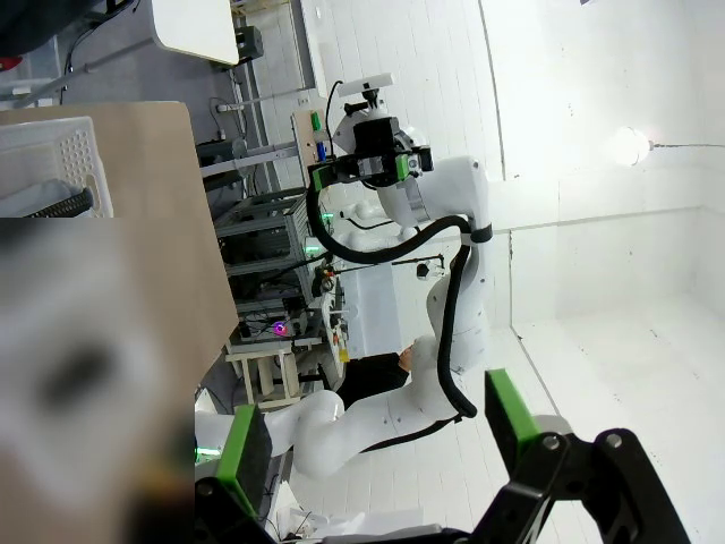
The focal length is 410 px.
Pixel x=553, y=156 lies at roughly 4.12 m from the camera.
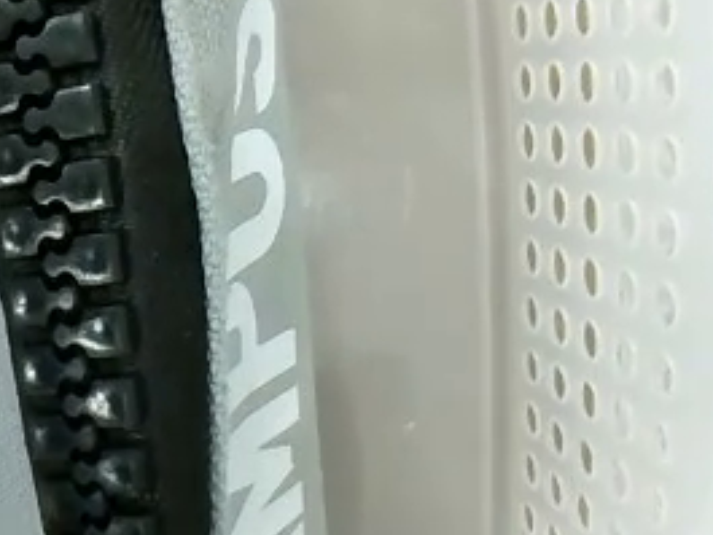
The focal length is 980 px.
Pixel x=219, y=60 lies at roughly 0.11 m from the camera.
